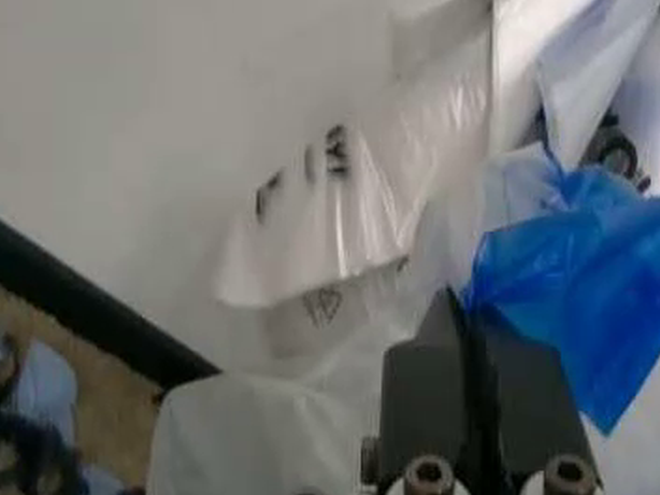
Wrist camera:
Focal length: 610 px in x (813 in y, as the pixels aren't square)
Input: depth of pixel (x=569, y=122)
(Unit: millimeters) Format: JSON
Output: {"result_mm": 353}
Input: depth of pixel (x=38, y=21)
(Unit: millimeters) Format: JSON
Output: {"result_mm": 468}
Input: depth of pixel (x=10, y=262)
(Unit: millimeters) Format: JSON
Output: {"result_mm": 570}
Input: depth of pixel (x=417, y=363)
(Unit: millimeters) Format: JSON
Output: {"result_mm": 112}
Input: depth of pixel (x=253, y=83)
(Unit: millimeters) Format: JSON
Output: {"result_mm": 482}
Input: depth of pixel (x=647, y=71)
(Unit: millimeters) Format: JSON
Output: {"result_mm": 408}
